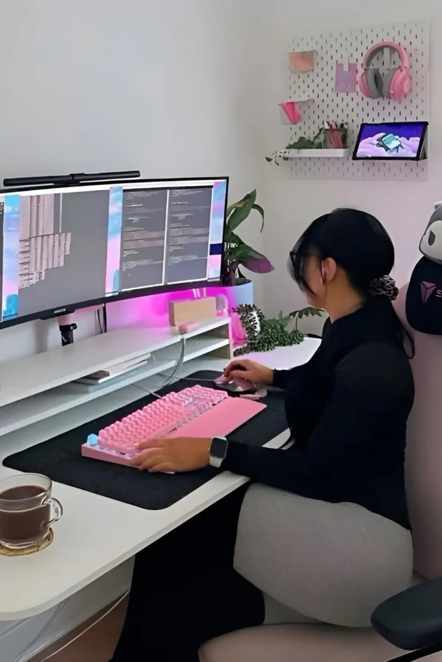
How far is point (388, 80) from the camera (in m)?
2.221
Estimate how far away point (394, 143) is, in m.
2.248
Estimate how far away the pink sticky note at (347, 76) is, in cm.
233.0
